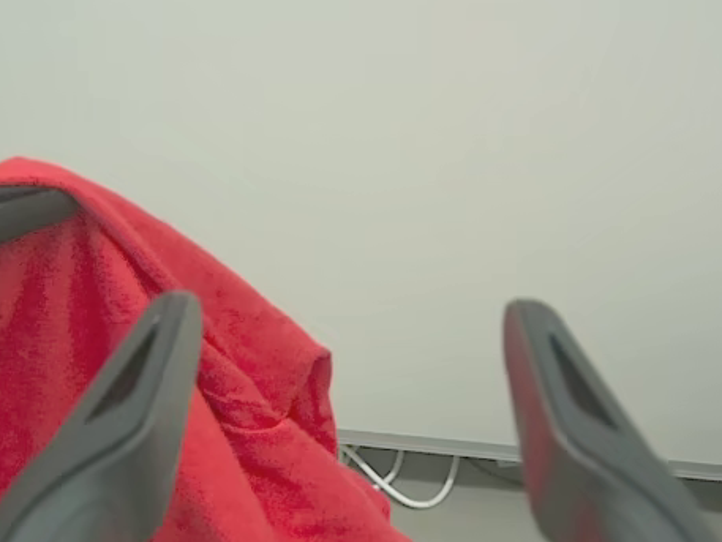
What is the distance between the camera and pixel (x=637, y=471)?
0.076 m, roughly.
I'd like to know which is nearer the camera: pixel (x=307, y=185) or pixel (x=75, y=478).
Pretty sure it's pixel (x=75, y=478).
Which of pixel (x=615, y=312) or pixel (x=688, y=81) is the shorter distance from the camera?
pixel (x=688, y=81)
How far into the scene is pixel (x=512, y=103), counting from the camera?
It's 0.631 m away.
